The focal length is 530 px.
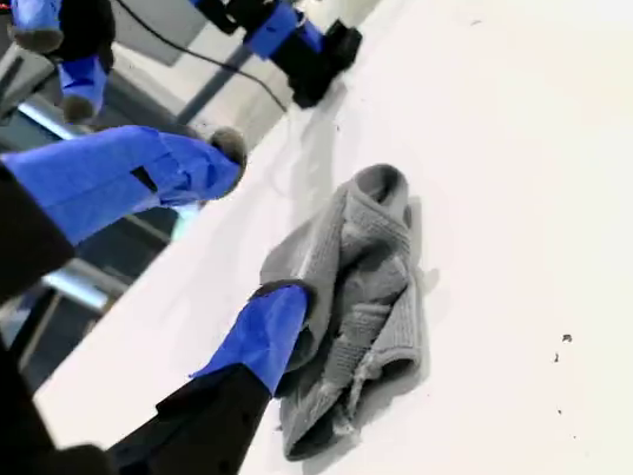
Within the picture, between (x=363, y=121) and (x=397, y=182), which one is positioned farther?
(x=363, y=121)

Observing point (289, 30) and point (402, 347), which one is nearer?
point (402, 347)

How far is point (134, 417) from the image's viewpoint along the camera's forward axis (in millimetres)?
428

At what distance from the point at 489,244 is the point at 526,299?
38 mm

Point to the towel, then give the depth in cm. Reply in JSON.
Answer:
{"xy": [361, 297], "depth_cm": 24.6}

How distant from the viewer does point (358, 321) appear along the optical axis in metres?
0.240

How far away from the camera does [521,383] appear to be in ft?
0.655

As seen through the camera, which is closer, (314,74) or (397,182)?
(397,182)

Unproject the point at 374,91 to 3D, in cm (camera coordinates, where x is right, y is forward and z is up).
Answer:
(4.7, 43.1, 11.9)

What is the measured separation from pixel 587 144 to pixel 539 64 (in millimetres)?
73

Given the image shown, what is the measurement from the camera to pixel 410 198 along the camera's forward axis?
0.317 m

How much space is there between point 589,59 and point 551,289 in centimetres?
12.3

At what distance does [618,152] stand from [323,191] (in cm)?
22.5

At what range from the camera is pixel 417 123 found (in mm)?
355

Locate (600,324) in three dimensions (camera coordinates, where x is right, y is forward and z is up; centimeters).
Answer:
(10.3, 19.0, -3.2)

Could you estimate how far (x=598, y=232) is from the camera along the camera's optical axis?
0.685ft

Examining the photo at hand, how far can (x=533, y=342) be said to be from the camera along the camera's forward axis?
0.206 m

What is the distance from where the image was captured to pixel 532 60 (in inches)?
11.48
